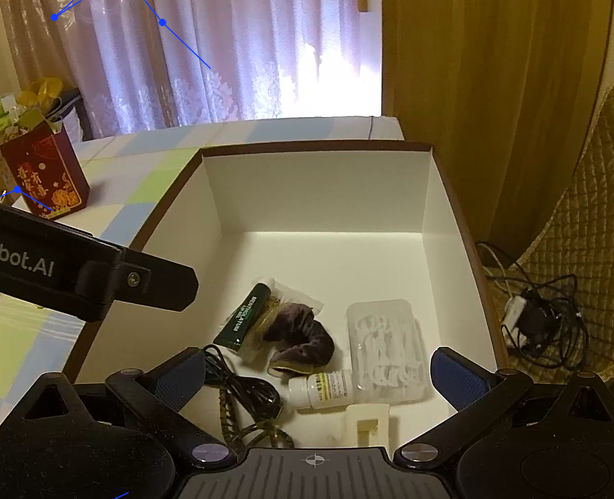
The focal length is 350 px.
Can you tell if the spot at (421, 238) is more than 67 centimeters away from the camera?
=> Nope.
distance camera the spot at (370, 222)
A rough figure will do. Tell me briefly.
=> The spot at (370, 222) sits about 40 centimeters away.
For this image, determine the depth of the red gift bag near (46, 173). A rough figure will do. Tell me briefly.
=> Depth: 46 centimeters.
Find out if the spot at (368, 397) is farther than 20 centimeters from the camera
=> Yep.
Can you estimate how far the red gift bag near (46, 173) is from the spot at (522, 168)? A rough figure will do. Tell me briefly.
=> That's roughly 96 centimeters.
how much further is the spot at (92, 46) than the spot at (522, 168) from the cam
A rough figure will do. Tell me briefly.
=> Something like 57 centimeters.
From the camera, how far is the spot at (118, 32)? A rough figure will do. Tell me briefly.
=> I'd say 123 centimeters.
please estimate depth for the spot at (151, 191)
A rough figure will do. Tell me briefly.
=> It's roughly 54 centimeters from the lens.
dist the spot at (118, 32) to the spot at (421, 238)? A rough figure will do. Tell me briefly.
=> I'd say 161 centimeters.
